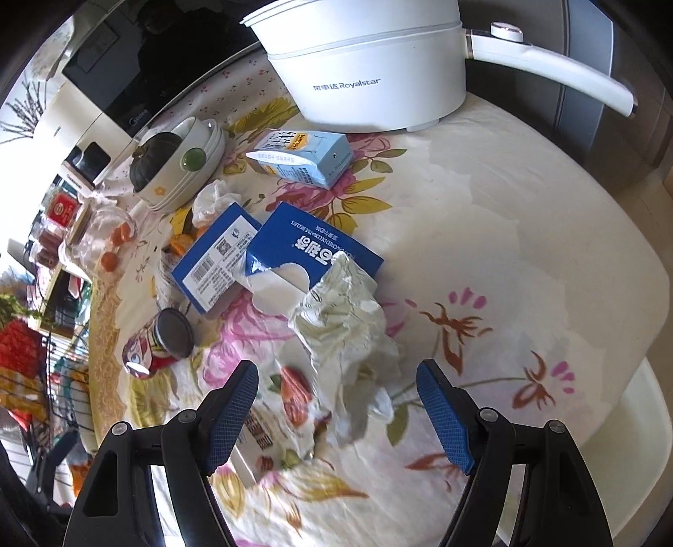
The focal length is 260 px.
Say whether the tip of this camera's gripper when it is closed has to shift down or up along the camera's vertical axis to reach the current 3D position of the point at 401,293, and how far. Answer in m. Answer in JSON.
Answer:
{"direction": "up", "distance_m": 0.038}

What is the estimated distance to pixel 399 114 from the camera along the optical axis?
7.89 inches

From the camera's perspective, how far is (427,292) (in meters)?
0.17

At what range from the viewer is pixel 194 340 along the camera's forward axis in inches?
8.92

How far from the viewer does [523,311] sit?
139 millimetres

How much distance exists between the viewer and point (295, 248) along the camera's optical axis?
17.3 cm

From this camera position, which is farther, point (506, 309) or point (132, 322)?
point (132, 322)

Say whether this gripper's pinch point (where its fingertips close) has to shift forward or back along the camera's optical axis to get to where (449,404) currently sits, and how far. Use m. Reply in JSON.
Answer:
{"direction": "back", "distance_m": 0.051}

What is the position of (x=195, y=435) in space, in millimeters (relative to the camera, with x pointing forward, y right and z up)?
(64, -45, -44)

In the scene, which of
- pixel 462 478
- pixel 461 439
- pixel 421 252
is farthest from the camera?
pixel 421 252

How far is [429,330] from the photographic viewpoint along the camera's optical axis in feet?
0.52

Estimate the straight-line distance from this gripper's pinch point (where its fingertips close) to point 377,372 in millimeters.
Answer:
20

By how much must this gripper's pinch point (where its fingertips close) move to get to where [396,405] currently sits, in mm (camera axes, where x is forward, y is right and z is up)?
(18, 35, -31)

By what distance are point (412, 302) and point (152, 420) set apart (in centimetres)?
29.6

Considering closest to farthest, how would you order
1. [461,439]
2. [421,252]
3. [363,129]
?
[461,439] < [421,252] < [363,129]

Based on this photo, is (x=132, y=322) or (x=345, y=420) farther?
(x=132, y=322)

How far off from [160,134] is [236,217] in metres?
0.25

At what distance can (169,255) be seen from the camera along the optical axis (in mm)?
230

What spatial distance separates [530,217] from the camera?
15.6 centimetres

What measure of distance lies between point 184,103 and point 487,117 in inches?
18.39

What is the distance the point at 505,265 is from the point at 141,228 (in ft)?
1.74

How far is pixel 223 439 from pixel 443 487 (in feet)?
0.43

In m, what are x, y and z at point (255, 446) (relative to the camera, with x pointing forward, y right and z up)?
(0.152, -0.057, -0.104)

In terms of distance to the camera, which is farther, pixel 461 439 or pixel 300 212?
pixel 300 212

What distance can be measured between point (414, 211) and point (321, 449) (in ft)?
0.61

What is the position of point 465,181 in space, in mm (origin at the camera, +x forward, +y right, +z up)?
(186, 108, 97)

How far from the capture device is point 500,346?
0.450 feet
